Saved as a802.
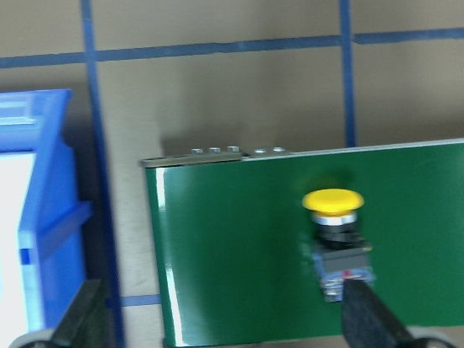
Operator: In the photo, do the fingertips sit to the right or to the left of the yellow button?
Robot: Left
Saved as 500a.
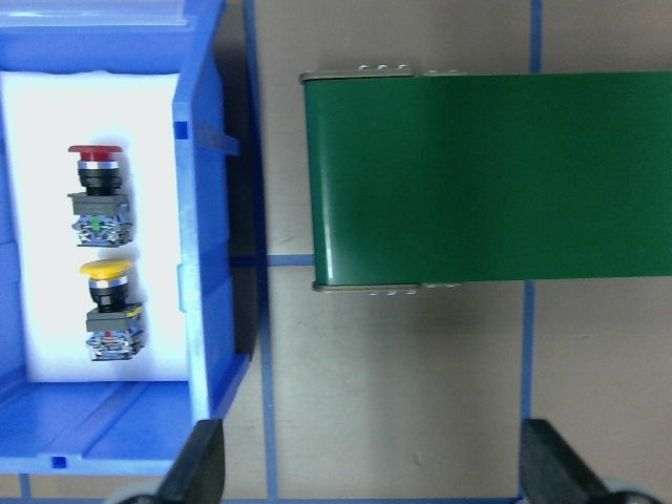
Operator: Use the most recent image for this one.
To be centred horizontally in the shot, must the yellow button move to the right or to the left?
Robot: Right
